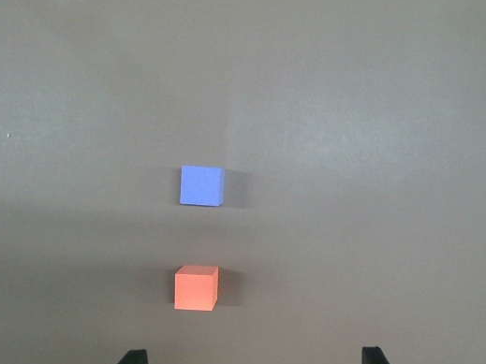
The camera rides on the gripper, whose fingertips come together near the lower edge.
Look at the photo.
the purple block at (200,186) target offset from fingertips: 10.8 centimetres to the left, 6.8 centimetres up and 41.4 centimetres forward.
lateral correction for the orange block at (195,287): Left.
the orange block at (195,287) approach depth from the fingertips: 42.2 centimetres.
